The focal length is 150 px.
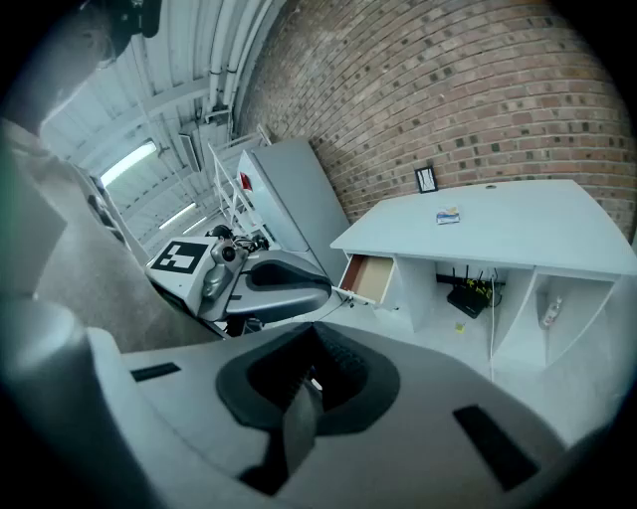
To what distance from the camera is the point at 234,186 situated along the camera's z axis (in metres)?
1.286

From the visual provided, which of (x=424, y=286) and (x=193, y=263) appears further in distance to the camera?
(x=424, y=286)

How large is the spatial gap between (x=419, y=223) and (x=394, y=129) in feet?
1.991

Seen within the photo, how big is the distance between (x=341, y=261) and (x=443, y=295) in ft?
2.865

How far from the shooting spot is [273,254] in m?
0.188

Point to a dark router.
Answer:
[468, 297]

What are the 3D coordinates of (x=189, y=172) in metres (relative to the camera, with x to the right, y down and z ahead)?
(-2.621, -1.621, 2.370)

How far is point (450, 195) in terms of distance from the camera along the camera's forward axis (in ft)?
1.964

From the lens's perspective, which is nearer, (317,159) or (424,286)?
(424,286)

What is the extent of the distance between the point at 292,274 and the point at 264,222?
4.584 feet

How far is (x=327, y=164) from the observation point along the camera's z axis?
3.995 feet

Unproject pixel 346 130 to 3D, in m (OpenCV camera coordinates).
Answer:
(0.215, -0.849, 0.893)

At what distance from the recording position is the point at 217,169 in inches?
57.71

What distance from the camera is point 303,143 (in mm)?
1090

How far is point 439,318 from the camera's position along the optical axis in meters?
0.806

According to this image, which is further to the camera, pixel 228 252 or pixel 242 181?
pixel 242 181

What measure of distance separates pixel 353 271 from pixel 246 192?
118.2 centimetres

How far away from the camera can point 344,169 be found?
113.3cm
